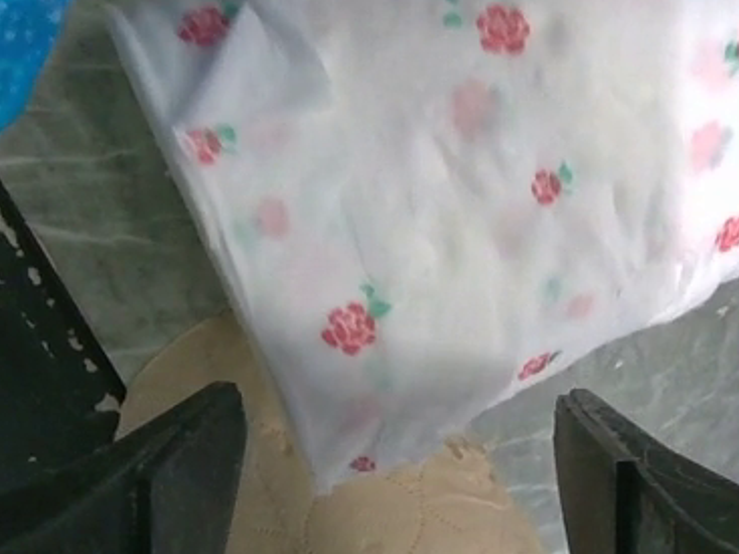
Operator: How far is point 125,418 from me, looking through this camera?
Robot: 261 millimeters
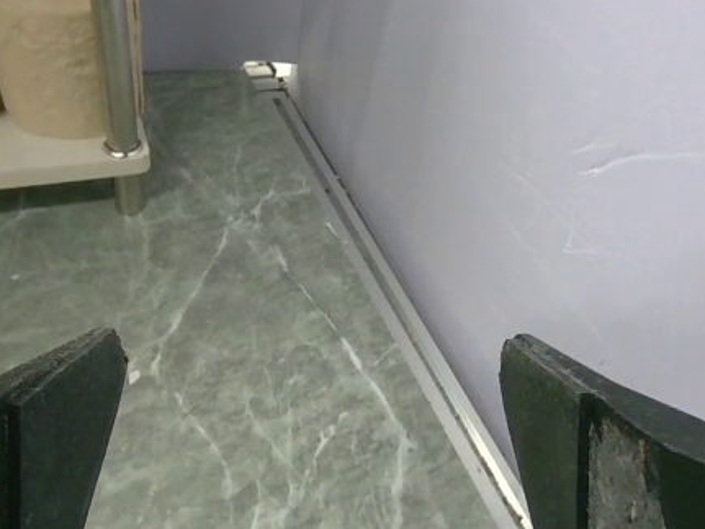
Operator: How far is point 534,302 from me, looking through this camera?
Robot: 438 millimeters
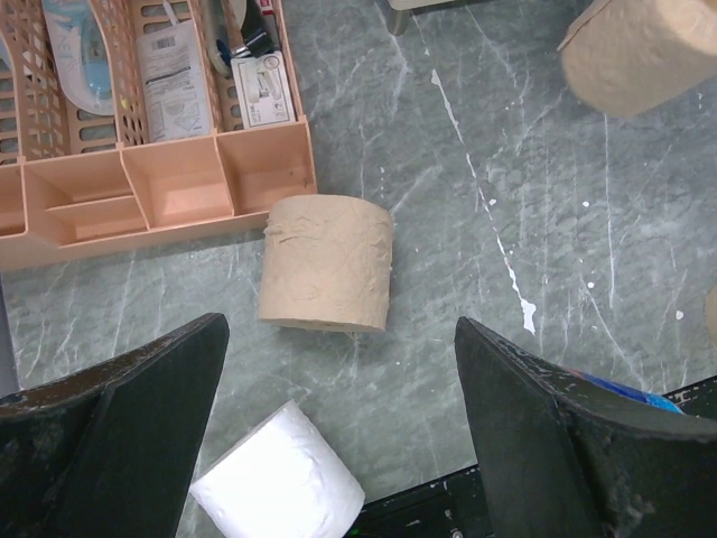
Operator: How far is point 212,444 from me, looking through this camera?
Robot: 417 millimeters
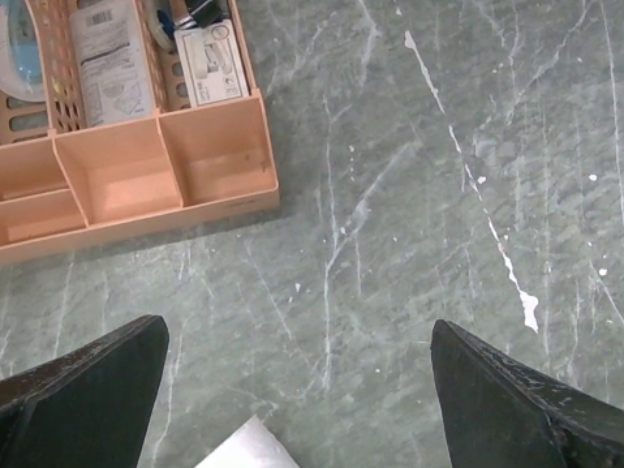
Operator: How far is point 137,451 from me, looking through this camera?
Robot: 127 millimeters
